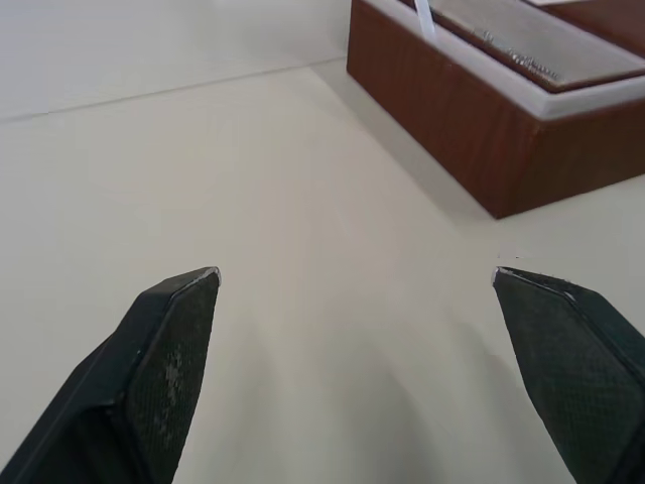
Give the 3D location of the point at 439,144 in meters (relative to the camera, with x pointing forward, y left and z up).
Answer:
(0.219, -0.065, 0.053)

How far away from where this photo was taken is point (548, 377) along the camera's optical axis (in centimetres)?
7.7

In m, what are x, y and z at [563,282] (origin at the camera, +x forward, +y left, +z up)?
(0.079, -0.049, -0.008)

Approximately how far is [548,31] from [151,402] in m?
0.243

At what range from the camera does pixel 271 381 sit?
0.128 meters

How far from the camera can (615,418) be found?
61mm

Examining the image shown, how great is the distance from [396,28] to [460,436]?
0.212m

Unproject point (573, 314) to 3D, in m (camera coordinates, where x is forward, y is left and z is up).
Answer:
(0.070, -0.045, -0.013)

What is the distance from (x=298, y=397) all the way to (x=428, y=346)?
0.048m

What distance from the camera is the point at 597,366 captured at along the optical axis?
0.211 ft

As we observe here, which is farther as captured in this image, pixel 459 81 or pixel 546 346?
pixel 459 81

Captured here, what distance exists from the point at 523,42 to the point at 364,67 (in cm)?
10.8

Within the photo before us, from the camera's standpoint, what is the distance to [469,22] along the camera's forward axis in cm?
20.8

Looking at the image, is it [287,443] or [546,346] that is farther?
[287,443]

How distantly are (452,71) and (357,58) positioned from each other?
0.101 metres

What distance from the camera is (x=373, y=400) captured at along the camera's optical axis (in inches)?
5.02

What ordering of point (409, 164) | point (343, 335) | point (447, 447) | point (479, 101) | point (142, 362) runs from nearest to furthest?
point (142, 362), point (447, 447), point (343, 335), point (479, 101), point (409, 164)

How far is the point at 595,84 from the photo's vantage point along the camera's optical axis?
0.169 m

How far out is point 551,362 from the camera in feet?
0.250

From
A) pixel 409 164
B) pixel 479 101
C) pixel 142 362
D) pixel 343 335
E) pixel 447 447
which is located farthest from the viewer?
pixel 409 164

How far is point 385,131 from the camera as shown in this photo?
0.816 feet

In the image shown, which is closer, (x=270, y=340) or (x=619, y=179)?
(x=270, y=340)

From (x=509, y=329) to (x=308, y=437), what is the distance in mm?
66
